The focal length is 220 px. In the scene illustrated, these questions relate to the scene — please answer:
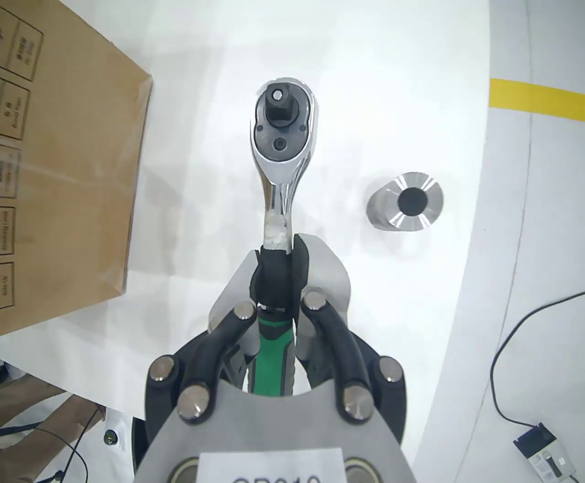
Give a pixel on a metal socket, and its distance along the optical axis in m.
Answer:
[406, 203], 0.146 m

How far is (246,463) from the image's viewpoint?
52mm

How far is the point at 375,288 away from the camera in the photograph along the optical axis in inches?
7.92

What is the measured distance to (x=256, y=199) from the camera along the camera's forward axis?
0.211 metres

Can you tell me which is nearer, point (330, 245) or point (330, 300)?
point (330, 300)

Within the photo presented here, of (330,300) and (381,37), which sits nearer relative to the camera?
(330,300)

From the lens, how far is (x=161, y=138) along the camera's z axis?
218 millimetres

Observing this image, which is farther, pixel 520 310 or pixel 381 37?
pixel 520 310

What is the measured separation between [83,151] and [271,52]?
7.07 inches

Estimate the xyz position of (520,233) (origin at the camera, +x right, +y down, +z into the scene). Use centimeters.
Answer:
(75.9, -3.0, 66.5)

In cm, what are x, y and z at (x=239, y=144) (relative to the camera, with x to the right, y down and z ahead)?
(-4.5, -9.1, 20.7)

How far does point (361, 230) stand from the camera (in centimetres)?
19.8

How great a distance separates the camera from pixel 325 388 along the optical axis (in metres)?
0.064

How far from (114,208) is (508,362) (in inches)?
44.25

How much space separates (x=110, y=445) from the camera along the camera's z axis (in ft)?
2.028

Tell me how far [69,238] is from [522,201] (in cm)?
106.6

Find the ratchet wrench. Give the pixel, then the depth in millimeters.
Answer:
[283,123], 86 millimeters

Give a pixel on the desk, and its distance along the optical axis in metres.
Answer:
(205, 55), 0.200 metres

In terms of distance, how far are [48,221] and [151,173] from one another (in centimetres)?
9.5

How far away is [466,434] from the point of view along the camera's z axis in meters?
0.768
